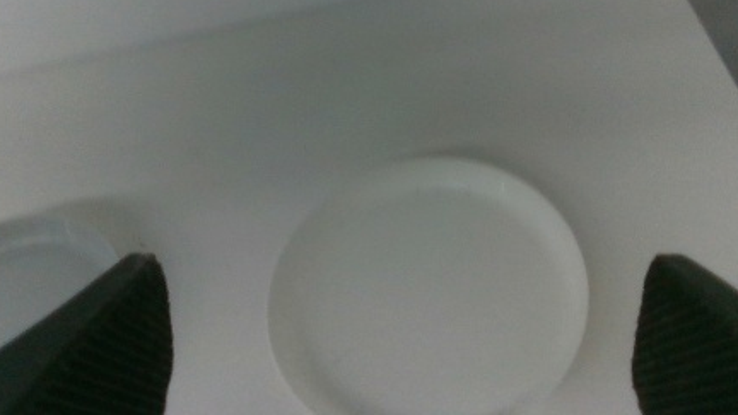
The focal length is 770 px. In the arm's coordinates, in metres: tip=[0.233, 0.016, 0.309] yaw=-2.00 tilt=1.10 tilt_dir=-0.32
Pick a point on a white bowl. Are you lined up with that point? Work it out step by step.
White bowl: at (431, 287)
Going straight down, the gripper lands: below the picture
Error right in the picture ≈ -0.028 m
Error up in the picture ≈ 0.171 m
Picture right, in the arm's axes = (cos(yaw), sin(yaw)) = (cos(-2.00), sin(-2.00)) = (-0.416, -0.909)
Picture up, in the arm's axes = (-sin(yaw), cos(yaw)) = (0.909, -0.416)
Move = error right × picture right + error up × picture up = -0.028 × (-0.416, -0.909) + 0.171 × (0.909, -0.416) = (0.167, -0.046) m
Target = tip + move = (0.233, 0.016) + (0.167, -0.046) = (0.400, -0.030) m
Distance to move = √(0.167² + (-0.046)²) = 0.173 m
Lined up (within 0.02 m)? 0.173 ≥ 0.02, so no
